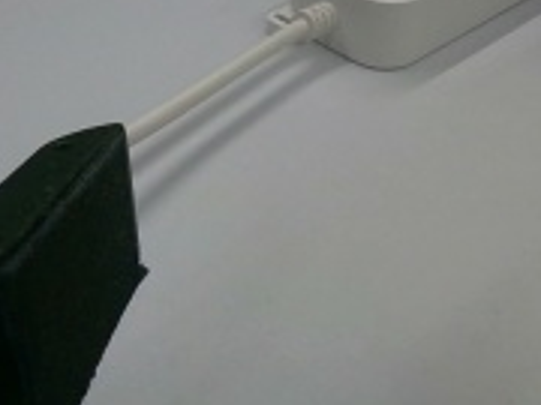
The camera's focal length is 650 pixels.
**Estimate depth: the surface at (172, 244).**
0.209 m.

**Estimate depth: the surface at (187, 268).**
0.201 m.

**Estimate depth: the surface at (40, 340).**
0.079 m.

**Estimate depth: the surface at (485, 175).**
0.224 m.

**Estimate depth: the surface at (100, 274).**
0.096 m.

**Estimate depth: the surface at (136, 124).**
0.218 m.

